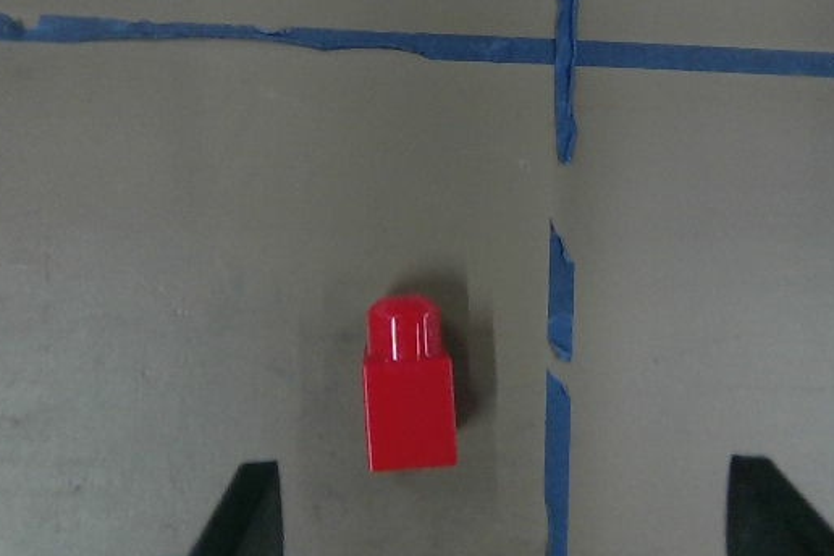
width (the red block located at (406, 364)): 30 millimetres
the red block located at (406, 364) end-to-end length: 58 millimetres
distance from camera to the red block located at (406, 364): 256 millimetres
